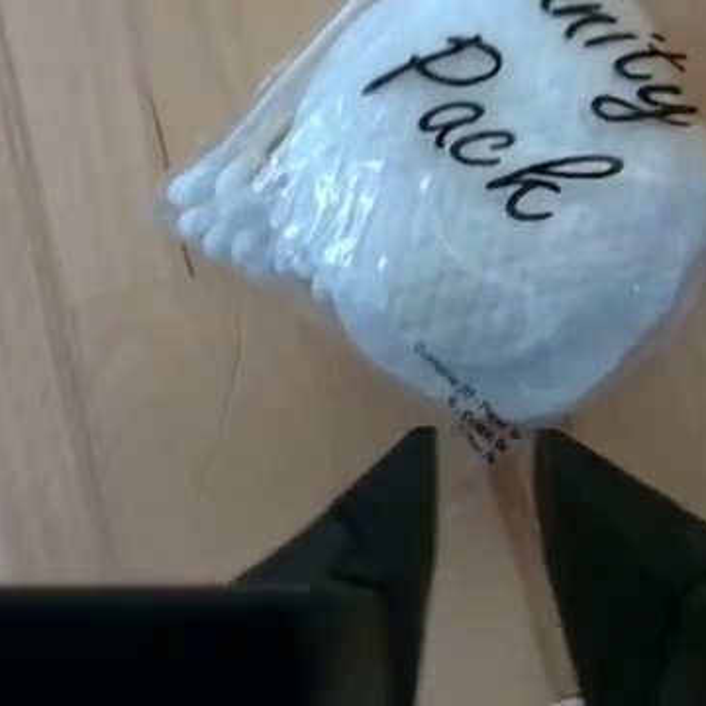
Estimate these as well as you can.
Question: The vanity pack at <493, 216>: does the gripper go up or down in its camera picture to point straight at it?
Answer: Up.

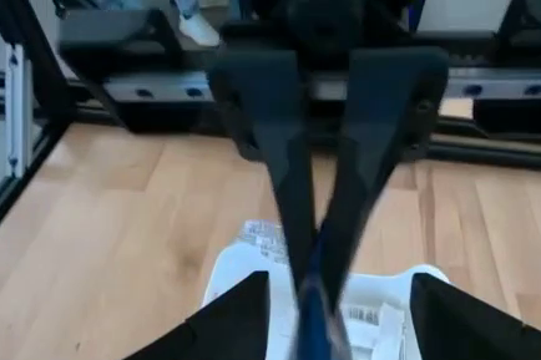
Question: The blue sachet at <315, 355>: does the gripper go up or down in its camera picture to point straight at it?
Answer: Down.

